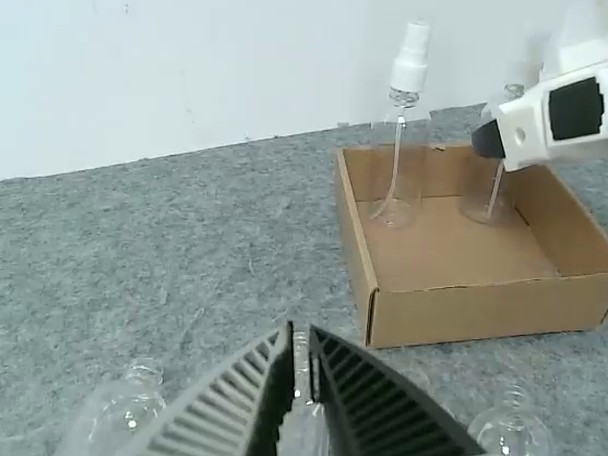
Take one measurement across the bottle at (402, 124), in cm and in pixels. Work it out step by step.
Actual size: about 5.0 cm
Edges: (372, 124), (429, 125)
Size in the image = sqrt((429 - 372)^2 + (125 - 124)^2) = 57 px
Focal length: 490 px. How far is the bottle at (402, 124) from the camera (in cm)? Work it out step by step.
Distance from the camera = focal length * actual size / size in the image = 490 * 5.0 / 57 = 43.0 cm
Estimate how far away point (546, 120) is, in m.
0.30
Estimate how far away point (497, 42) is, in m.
0.62
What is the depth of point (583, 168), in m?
0.53
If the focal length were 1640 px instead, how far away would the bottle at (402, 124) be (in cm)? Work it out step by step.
Distance from the camera = focal length * actual size / size in the image = 1640 * 5.0 / 57 = 143.9 cm
